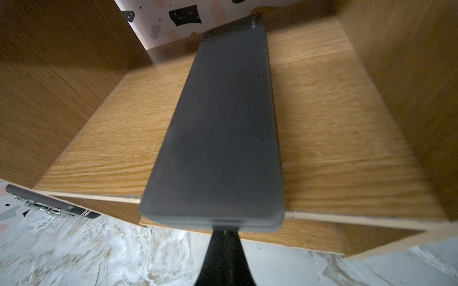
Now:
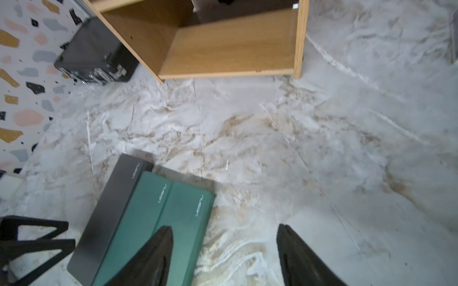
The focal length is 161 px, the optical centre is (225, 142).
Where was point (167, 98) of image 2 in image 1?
[150, 260]
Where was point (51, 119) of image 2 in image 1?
out of view
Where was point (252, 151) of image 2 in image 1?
out of view
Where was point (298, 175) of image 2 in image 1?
out of view
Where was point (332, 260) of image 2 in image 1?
out of view
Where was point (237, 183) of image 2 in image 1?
out of view
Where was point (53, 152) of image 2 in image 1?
out of view
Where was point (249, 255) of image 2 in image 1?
out of view
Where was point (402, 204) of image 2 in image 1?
out of view
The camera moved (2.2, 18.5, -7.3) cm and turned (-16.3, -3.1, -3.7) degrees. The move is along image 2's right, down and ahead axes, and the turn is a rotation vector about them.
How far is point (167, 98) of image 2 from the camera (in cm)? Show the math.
In image 1: (150, 260)
Lens distortion: small, but non-square pixels can throw off triangulation
Depth: about 37.5 cm
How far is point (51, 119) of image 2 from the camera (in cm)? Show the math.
In image 1: out of view, so can't triangulate
Depth: about 56.0 cm
